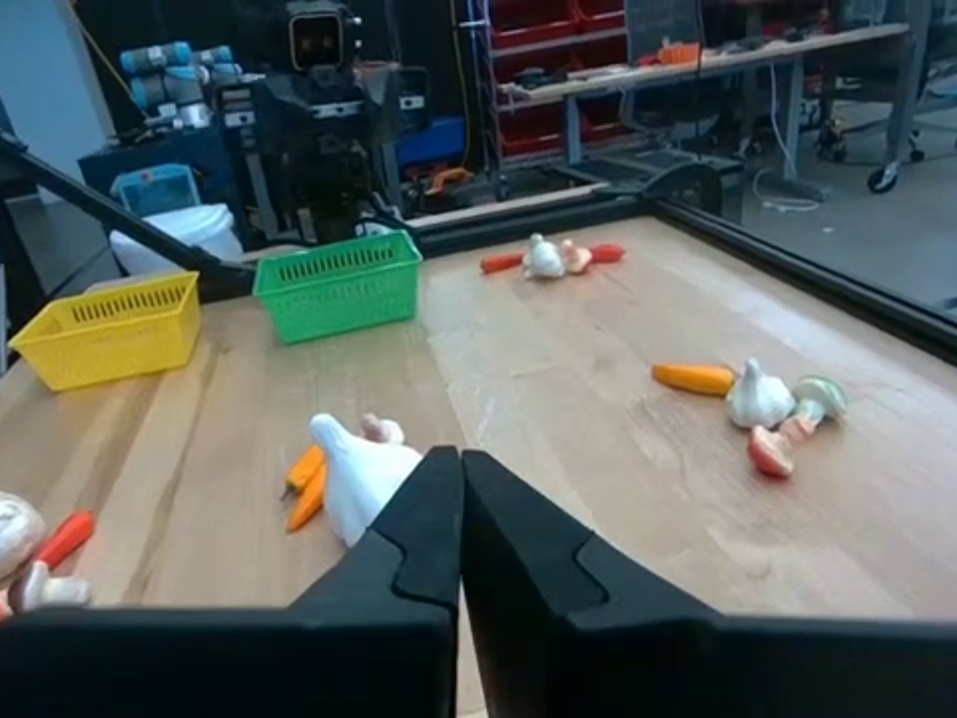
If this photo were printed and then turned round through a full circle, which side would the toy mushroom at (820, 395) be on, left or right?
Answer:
Right
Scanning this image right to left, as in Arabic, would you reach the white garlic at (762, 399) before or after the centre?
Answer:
Before
